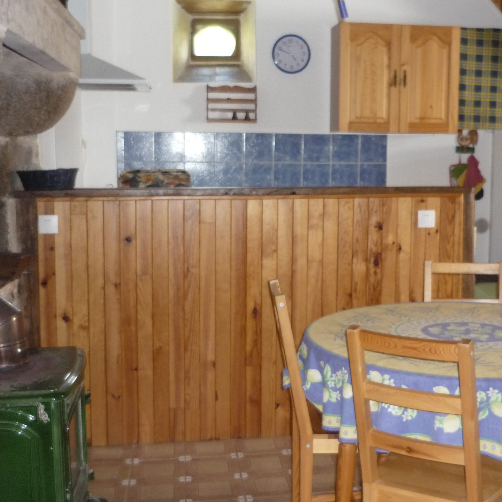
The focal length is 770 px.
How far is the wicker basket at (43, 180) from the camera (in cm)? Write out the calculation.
Opposite edges: (16, 172), (78, 169)
Real size ≈ 28.4 cm
Size in the image = sqrt((78 - 16)^2 + (172 - 169)^2) = 62 px
Distance from the camera = focal length * real size / size in the image = 770 * 28.4 / 62 = 352.7 cm
